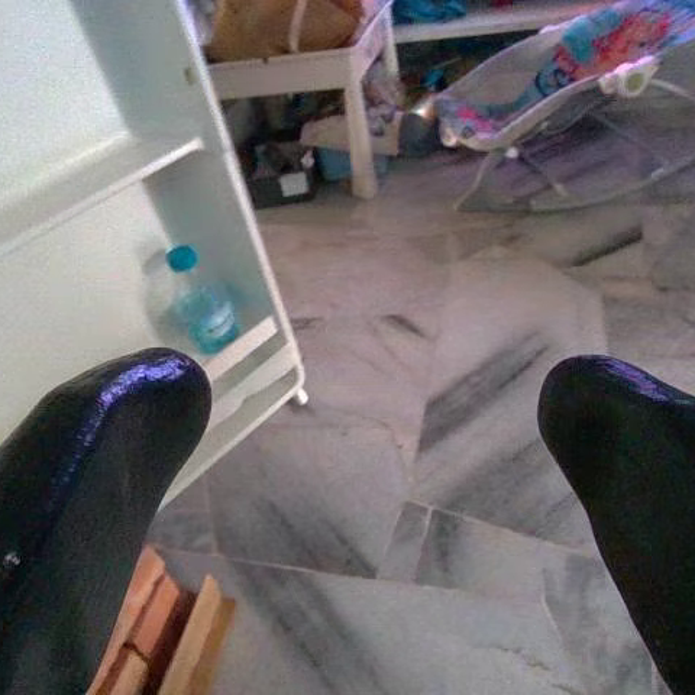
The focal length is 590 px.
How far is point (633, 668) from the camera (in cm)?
74.3
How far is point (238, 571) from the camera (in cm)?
94.2
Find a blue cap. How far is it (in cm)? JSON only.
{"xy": [180, 257], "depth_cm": 63.8}
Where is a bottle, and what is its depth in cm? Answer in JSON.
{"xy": [203, 307], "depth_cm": 67.8}
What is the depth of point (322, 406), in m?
1.156
